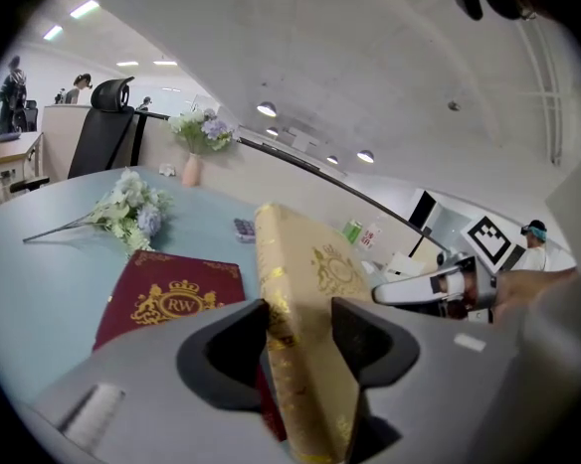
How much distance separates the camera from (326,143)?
5.738 meters

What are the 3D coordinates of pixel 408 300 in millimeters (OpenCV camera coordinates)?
(128, 76, 129)

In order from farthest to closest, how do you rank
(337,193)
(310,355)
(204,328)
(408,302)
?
1. (337,193)
2. (408,302)
3. (310,355)
4. (204,328)

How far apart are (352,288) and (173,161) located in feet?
2.644

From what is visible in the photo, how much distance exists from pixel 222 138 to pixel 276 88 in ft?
16.039

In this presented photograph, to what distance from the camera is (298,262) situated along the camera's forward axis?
0.132 meters

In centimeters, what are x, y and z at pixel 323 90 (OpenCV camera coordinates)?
(84.4, -366.7, 290.0)

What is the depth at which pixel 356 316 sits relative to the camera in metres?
0.082

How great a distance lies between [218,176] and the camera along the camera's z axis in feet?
1.974

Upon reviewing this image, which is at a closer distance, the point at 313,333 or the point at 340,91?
the point at 313,333

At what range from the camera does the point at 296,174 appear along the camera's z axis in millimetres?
636

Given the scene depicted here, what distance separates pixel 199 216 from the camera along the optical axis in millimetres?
387

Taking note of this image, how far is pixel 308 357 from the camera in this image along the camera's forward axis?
92 mm

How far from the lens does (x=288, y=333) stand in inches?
3.94

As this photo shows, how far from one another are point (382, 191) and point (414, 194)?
119.2 centimetres

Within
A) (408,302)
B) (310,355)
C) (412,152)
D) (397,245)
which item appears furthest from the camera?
(412,152)

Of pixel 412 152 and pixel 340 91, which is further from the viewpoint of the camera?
pixel 412 152

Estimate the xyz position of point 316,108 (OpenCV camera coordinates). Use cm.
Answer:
(80.6, -386.3, 378.9)

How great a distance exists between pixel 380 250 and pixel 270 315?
38.54 inches

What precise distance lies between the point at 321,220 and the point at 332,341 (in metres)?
0.667

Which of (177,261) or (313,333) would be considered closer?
(313,333)

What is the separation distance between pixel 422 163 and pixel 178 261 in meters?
4.780

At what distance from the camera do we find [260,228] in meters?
0.146
